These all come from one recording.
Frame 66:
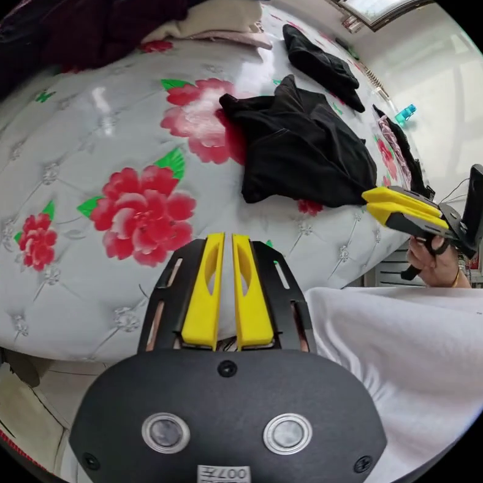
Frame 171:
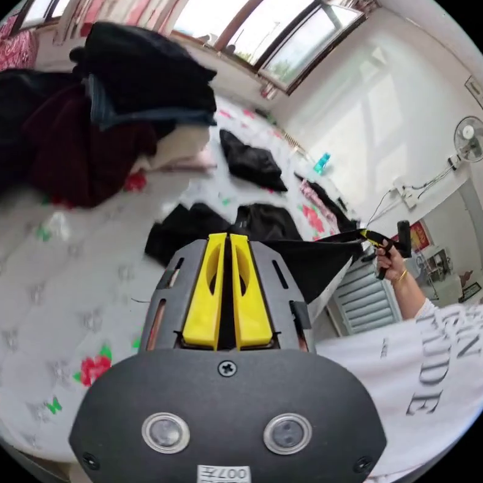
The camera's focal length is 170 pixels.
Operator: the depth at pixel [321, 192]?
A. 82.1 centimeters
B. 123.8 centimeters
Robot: B. 123.8 centimeters
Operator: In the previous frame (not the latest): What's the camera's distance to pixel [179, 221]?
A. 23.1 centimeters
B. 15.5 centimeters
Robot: A. 23.1 centimeters
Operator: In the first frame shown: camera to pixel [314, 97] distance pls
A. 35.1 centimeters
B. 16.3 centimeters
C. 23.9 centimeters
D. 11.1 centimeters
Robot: A. 35.1 centimeters
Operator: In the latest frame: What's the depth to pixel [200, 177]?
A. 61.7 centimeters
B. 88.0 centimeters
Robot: A. 61.7 centimeters
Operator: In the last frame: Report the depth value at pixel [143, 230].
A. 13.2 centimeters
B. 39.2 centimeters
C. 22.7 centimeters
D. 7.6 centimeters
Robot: B. 39.2 centimeters
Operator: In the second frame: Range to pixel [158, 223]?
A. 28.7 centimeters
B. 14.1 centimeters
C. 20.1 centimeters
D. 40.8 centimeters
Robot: D. 40.8 centimeters
